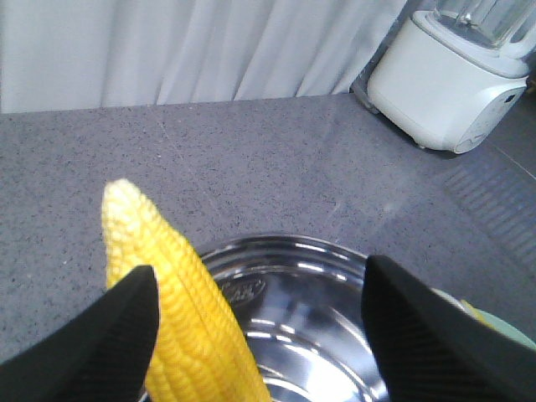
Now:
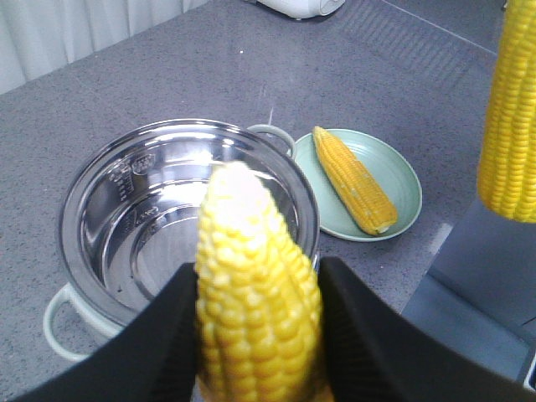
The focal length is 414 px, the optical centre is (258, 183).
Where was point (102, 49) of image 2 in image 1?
[200, 103]
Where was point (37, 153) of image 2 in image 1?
[75, 202]
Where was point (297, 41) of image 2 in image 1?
[419, 171]
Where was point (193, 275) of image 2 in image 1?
on the gripper
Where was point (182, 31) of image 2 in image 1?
[292, 115]
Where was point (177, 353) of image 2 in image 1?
on the gripper
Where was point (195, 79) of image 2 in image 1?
[298, 173]
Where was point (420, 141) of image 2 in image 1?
out of view
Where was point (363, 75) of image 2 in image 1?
[498, 240]
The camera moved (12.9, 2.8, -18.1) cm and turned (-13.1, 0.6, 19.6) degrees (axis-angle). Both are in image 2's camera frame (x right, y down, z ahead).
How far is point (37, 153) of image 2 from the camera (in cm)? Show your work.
Same point in image 1: (75, 202)
Lens distortion: small
Without the rotation = (75, 202) rotated by (13.1, -0.6, -19.6) degrees = (71, 170)
Disparity in x = 71 − 37 = 34 px
Pixels from centre = 71 − 258 = -187 px
Depth = (focal length × move right − pixels from centre × move ahead) ÷ disparity = (414 × 12.9 − (-187) × (-18.1)) ÷ 34 = (5340.6 − 3384.7) ÷ 34 = 1955.9 ÷ 34 = 57.5 cm
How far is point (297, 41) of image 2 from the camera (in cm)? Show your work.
Same point in image 1: (419, 171)
Lens distortion: small
Without the rotation = (419, 171) rotated by (13.1, -0.6, -19.6) degrees = (391, 20)
Disparity in x = 391 − 297 = 94 px
Pixels from centre = 391 − 258 = 133 px
Depth = (focal length × move right − pixels from centre × move ahead) ÷ disparity = (414 × 12.9 − 133 × (-18.1)) ÷ 94 = (5340.6 − (-2407.3)) ÷ 94 = 7747.9 ÷ 94 = 82.4 cm
